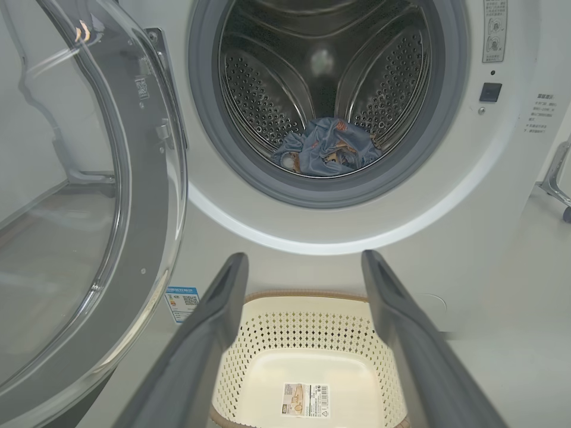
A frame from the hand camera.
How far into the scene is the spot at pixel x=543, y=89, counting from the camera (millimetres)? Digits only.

278

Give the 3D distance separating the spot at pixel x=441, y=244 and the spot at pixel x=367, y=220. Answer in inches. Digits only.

4.4

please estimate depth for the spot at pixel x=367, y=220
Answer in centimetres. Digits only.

41.4

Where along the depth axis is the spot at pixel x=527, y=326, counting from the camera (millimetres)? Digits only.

551

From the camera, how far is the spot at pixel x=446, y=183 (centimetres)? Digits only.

36.5

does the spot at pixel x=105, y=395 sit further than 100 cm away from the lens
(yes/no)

no

